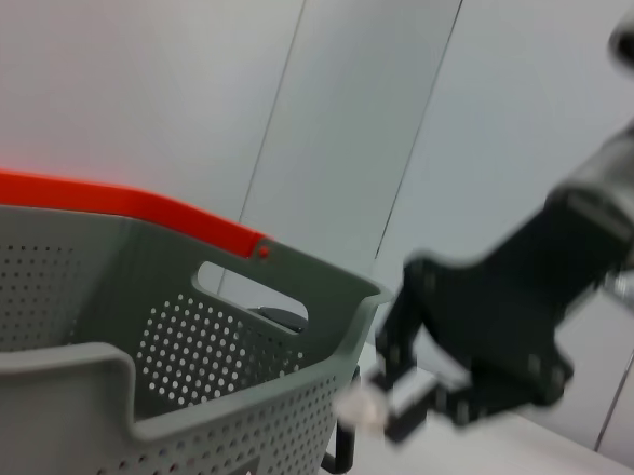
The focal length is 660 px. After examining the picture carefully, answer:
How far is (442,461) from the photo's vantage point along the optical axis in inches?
26.86

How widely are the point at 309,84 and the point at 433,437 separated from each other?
425 millimetres

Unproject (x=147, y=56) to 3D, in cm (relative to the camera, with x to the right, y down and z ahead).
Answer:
(-13.8, -14.8, 54.0)

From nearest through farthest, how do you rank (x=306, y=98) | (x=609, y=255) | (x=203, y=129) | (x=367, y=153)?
(x=609, y=255) < (x=203, y=129) < (x=306, y=98) < (x=367, y=153)

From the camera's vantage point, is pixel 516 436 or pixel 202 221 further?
pixel 516 436

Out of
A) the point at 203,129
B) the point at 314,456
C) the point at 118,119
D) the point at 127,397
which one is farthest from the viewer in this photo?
the point at 203,129

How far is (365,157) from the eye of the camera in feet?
3.122

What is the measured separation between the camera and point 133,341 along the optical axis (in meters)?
0.556

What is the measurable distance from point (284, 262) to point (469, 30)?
2.056 feet

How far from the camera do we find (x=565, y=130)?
92.1cm

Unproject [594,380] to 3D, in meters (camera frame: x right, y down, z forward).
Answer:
(0.375, 0.194, 0.897)

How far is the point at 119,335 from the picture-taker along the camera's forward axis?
555 millimetres

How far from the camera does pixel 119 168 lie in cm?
55.3

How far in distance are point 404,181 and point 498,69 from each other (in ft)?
0.698

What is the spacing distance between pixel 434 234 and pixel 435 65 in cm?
27.1

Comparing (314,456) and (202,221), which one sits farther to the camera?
(202,221)

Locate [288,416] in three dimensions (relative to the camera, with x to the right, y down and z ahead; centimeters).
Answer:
(-1.5, 9.7, 35.7)

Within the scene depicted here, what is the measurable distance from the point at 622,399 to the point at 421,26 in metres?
0.587

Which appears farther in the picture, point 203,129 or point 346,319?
point 203,129

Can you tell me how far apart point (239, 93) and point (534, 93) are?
481 mm

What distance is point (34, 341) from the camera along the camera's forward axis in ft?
1.679

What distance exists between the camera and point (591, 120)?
2.973 ft

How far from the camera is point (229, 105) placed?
2.138ft
